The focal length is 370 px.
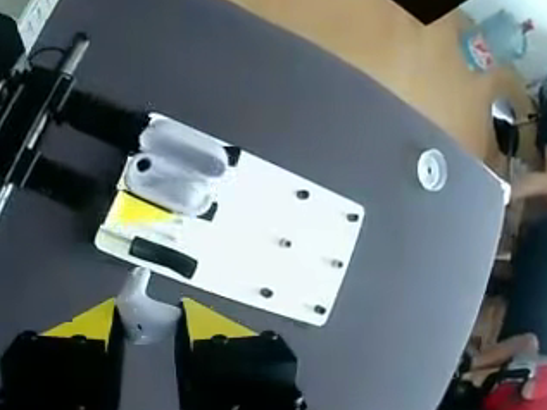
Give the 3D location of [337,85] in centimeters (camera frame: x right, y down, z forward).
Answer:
(9.3, -15.7, 47.5)

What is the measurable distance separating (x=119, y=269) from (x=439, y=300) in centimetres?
49.7

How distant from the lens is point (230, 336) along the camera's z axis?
0.290 ft

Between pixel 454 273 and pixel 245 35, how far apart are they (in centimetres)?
50.3

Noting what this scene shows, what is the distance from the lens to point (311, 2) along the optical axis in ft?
4.430

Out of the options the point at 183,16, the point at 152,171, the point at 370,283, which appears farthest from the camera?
the point at 370,283

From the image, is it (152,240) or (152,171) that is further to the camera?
(152,240)

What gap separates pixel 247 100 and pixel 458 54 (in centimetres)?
184.9

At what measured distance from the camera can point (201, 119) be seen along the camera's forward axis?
0.397 meters

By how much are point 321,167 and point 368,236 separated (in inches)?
4.60

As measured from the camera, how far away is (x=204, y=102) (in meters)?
0.399

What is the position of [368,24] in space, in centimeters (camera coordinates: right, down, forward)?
(47.5, -77.2, 146.7)

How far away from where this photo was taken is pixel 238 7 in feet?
1.387

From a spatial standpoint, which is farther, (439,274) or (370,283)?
(439,274)

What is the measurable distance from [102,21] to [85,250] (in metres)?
0.268

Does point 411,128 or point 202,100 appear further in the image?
point 411,128

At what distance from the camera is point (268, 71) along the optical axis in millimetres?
433

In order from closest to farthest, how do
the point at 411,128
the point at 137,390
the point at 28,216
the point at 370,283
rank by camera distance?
the point at 28,216, the point at 137,390, the point at 370,283, the point at 411,128

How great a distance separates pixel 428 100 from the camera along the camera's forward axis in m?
1.593

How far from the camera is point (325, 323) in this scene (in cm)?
46.0

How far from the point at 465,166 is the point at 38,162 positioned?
63.6cm

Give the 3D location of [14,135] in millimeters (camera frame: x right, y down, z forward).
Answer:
(-137, -37, 157)

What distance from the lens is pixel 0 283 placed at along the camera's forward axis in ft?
0.993
